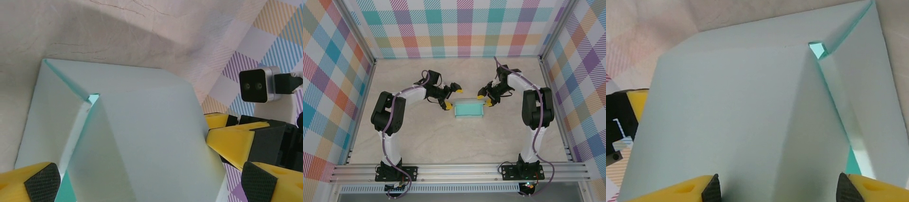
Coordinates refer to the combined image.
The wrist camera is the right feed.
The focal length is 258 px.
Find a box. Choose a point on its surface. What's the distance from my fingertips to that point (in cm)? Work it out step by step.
Where the fingertips would meet: pixel (778, 187), depth ~ 9.3 cm
Box: pixel (751, 103), depth ~ 9.6 cm
Forward = object depth - fingertip depth = 9.6 - 9.3 = 0.3 cm
Right of the fingertips ~ -1.0 cm
Down from the fingertips ~ -3.0 cm
Distance = sqrt(forward**2 + right**2 + down**2) = sqrt(0.3**2 + (-1.0)**2 + (-3.0)**2) = 3.2 cm
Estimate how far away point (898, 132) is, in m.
0.130
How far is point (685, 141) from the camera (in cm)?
12.4
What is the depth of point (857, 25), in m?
0.095
